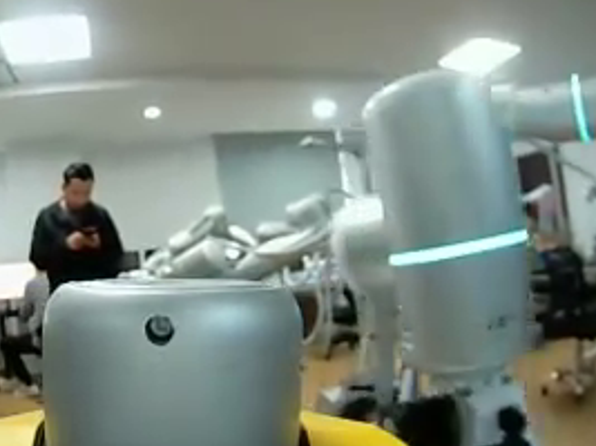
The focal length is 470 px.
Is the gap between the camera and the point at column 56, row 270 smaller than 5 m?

Yes.

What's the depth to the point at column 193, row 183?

4.76 m.

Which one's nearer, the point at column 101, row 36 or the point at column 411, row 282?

The point at column 411, row 282.

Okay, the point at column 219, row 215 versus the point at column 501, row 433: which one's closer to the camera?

The point at column 501, row 433.

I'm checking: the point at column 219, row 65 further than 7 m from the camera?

No.

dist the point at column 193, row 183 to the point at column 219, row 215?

2.57 m.

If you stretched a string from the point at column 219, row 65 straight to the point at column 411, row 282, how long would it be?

3.71 m.

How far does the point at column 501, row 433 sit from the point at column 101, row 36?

3.22 m.

